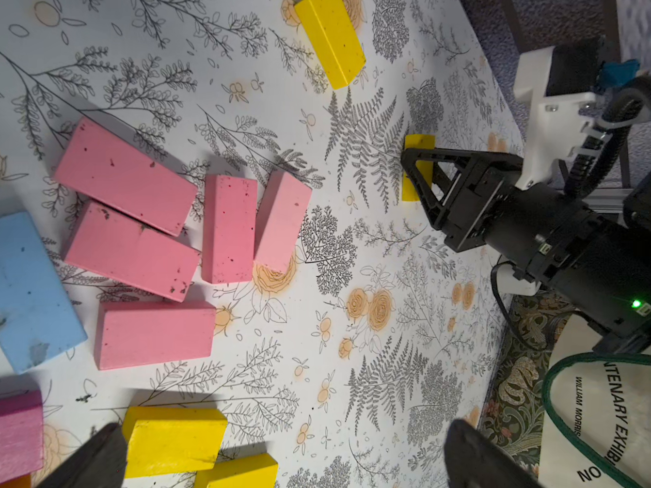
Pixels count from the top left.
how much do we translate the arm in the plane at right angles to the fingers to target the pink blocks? 73 millimetres to the left; 48 millimetres up
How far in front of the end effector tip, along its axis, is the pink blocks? 91 millimetres
